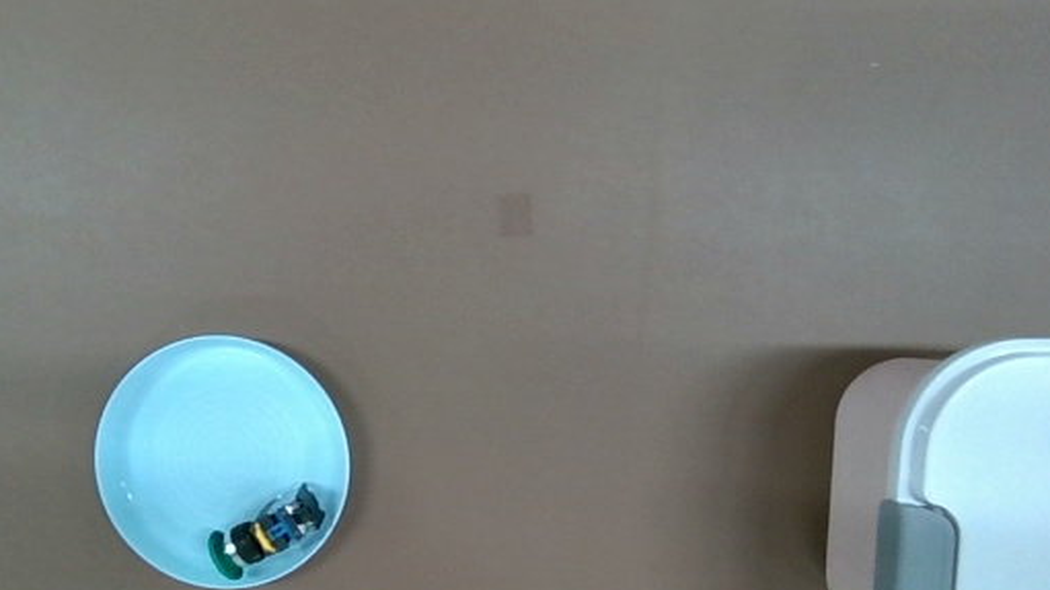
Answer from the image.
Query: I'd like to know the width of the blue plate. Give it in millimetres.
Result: about 184 mm
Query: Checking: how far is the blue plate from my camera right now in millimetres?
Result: about 582 mm
